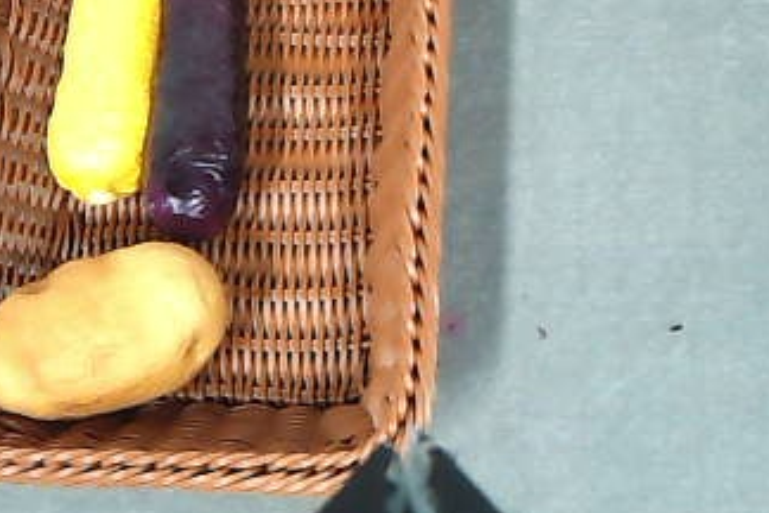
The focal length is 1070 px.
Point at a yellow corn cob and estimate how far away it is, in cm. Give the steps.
Position in the image: (110, 48)
Opposite edges: (65, 44), (156, 59)
Apparent span = sqrt((156 - 65)^2 + (59 - 44)^2) = 92 px
Real span: about 3.7 cm
Distance = focal length * real span / apparent span = 1070 * 3.7 / 92 = 43.0 cm
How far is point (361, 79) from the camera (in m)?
0.455
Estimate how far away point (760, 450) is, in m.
0.414
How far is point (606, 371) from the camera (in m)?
0.428
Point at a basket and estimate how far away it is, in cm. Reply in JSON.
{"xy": [414, 98], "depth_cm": 40.1}
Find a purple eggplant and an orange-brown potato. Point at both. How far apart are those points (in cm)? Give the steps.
Purple eggplant: pixel (200, 51), depth: about 42.6 cm
Orange-brown potato: pixel (105, 326), depth: about 38.5 cm
Difference across the image: about 11.0 cm
Depth difference = 42.6 - 38.5 = 4.1 cm
Total distance = sqrt(difference across the image^2 + depth difference^2) = sqrt(11.0^2 + 4.1^2) = 11.7 cm
